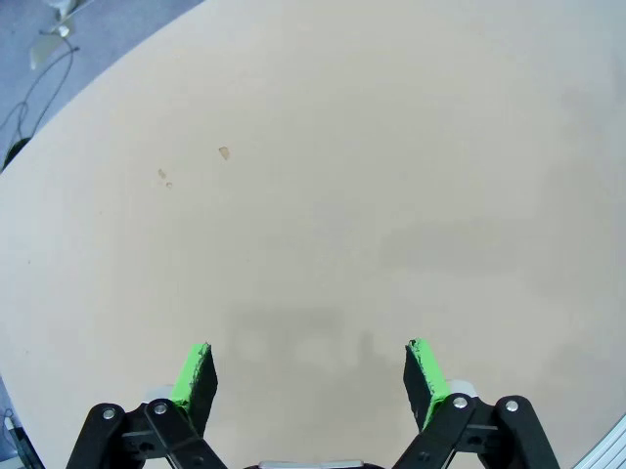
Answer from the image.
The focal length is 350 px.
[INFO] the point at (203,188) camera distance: 28.0 centimeters.
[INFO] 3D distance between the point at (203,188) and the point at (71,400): 24.6 centimeters.
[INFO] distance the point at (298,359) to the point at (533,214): 22.1 centimeters.
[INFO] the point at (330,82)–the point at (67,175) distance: 28.0 centimeters.
